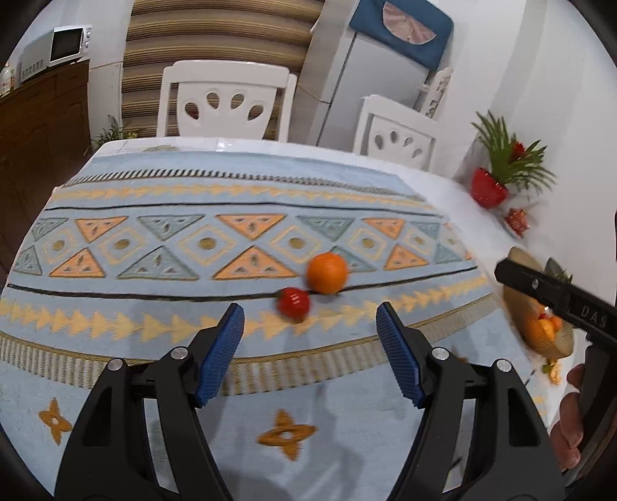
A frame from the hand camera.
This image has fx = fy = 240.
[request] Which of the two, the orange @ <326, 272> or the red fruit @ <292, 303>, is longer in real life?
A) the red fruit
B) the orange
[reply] B
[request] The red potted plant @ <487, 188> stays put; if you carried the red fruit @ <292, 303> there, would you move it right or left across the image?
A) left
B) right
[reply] B
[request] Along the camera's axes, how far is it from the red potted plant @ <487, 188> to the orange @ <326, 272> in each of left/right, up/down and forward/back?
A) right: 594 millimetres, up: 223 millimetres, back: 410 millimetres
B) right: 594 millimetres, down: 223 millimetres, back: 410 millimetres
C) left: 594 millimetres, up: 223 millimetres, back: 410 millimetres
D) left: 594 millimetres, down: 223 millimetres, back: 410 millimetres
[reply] D
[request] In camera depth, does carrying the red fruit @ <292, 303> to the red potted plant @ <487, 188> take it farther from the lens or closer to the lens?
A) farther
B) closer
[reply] A
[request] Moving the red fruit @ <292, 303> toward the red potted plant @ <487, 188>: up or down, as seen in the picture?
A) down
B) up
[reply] B
